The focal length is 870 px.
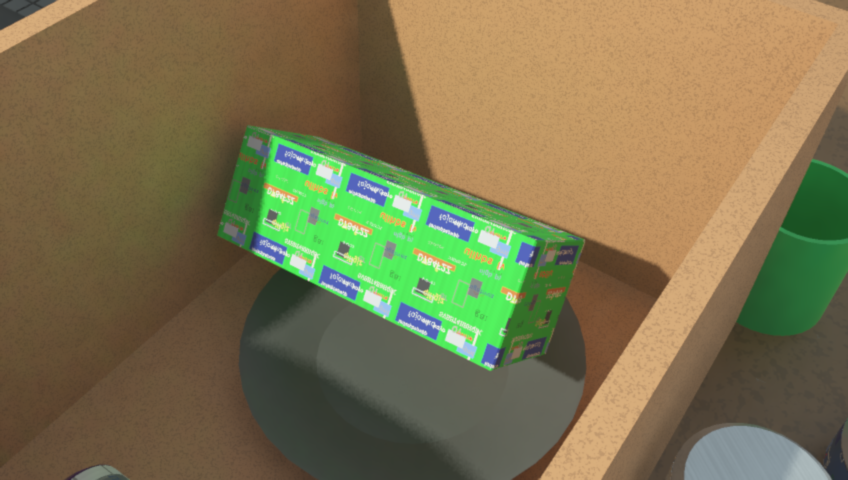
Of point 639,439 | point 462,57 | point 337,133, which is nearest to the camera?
point 639,439

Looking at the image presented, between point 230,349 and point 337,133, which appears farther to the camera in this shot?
point 337,133

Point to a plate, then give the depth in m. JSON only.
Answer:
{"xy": [397, 392], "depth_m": 0.498}

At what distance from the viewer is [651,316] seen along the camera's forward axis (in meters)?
0.268

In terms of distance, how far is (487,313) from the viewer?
417mm

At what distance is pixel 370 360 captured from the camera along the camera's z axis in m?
0.513

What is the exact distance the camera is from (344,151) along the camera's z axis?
1.690 feet

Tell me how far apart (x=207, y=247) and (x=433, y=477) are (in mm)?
200

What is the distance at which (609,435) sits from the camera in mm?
239

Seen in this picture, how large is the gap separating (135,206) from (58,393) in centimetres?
11.3

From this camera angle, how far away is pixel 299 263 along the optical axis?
0.474m

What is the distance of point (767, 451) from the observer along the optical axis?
34.8 cm

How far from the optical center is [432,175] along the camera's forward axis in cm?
61.4

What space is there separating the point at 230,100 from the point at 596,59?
0.674 feet

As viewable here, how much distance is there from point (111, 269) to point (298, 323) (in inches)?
4.46

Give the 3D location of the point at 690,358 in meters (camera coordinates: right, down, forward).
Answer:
(0.100, 0.044, 0.324)

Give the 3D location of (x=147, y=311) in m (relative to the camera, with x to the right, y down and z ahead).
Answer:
(-0.163, 0.042, 0.511)

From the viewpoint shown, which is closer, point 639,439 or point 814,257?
point 639,439
